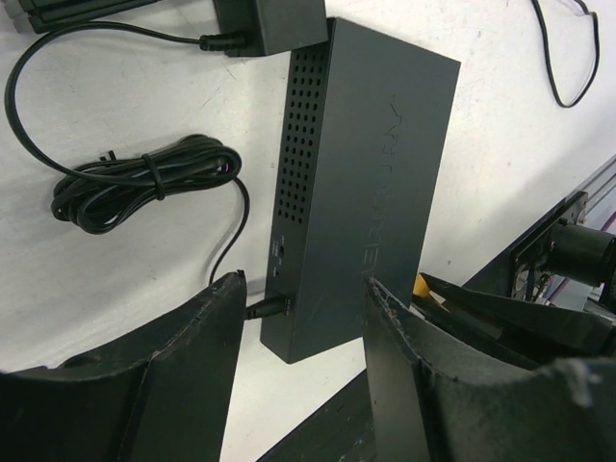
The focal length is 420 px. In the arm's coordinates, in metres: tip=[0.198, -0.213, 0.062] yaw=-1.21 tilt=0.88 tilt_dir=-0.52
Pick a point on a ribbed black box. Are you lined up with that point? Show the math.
Ribbed black box: at (370, 90)
Where the gripper would land if lowered straight down: (221, 240)
Offset right in the picture ≈ 0.065 m
Offset up in the picture ≈ 0.063 m
Picture right, in the arm's axes = (cos(yaw), sin(yaw)) = (cos(-1.21), sin(-1.21)) = (0.353, -0.936)
Picture up, in the arm's axes = (-sin(yaw), cos(yaw)) = (0.936, 0.353)
Move = offset right × picture right + offset up × picture up = 0.065 × (0.353, -0.936) + 0.063 × (0.936, 0.353) = (0.082, -0.039) m
New position = tip + move = (0.198, -0.213) + (0.082, -0.039) = (0.280, -0.252) m
Length of the move = √(0.082² + (-0.039)²) = 0.091 m
Lined up (within 0.02 m)? 0.091 ≥ 0.02, so no
